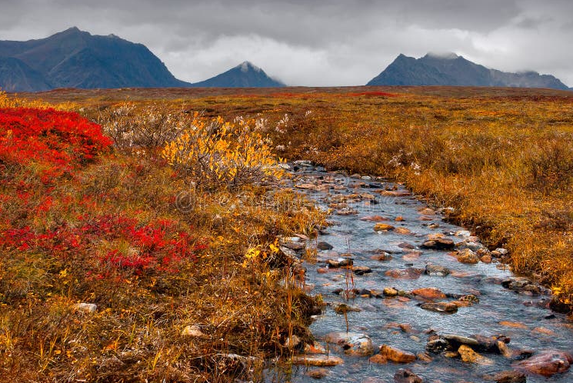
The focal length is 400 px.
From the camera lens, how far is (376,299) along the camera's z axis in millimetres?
6747

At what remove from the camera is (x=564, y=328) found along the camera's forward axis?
18.9 ft

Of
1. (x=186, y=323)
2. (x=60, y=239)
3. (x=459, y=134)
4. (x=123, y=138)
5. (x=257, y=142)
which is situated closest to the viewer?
(x=186, y=323)

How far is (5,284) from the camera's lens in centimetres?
528

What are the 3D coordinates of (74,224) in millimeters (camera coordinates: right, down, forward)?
(-3773, 595, 7151)

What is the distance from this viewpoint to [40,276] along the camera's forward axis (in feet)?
18.4

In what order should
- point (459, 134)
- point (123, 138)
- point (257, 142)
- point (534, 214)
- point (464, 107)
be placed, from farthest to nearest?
point (464, 107)
point (459, 134)
point (123, 138)
point (257, 142)
point (534, 214)

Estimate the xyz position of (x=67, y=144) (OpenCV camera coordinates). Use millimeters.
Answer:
(-7226, -1561, 13262)

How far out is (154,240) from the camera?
716cm

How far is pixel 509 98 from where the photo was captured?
59.2 meters

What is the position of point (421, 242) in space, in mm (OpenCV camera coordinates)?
(3274, 1243, 9673)

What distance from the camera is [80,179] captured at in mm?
10412

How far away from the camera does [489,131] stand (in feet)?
71.8

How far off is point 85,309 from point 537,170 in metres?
13.0

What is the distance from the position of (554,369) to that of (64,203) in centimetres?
883

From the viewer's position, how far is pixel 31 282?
548cm

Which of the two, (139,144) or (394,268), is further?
(139,144)

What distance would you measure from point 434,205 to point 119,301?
10422 millimetres

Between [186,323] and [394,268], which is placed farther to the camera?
[394,268]

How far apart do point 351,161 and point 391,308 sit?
14142mm

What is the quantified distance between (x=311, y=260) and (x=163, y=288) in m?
3.25

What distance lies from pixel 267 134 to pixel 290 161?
2595 mm

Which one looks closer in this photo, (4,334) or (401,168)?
(4,334)
